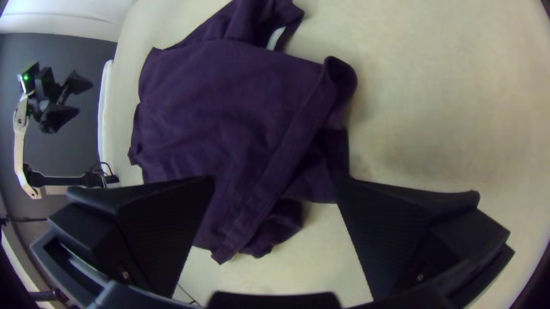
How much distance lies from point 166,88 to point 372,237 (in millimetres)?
213

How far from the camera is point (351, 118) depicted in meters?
0.138

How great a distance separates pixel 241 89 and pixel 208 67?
39 mm

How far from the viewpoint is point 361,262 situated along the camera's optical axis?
7.3 cm

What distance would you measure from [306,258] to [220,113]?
0.154 metres

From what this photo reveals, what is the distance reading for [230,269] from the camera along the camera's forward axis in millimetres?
215

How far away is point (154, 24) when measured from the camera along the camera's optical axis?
331mm

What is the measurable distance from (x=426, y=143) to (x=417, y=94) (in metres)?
0.035

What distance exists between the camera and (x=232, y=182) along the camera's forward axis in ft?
0.506

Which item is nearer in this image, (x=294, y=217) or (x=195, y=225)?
(x=195, y=225)

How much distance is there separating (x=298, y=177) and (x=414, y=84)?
10.9cm

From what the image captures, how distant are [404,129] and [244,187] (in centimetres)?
13.0

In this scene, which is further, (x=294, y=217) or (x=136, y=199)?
(x=294, y=217)

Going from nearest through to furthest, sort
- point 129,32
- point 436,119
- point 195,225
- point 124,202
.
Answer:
point 124,202, point 195,225, point 436,119, point 129,32

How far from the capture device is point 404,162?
4.60 inches

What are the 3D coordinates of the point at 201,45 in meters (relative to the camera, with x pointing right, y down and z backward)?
(-0.068, -0.079, -0.160)

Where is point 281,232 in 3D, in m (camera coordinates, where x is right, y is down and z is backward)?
(0.005, 0.089, -0.158)

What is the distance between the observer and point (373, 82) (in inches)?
5.05

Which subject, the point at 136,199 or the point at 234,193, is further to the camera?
the point at 234,193

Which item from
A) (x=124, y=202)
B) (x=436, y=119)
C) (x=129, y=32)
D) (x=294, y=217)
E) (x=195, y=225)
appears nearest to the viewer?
(x=124, y=202)

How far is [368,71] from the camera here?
13.0 cm

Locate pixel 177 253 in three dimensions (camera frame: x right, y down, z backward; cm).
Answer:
(-4.1, 5.2, -6.4)

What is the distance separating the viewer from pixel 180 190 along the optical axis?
0.069m
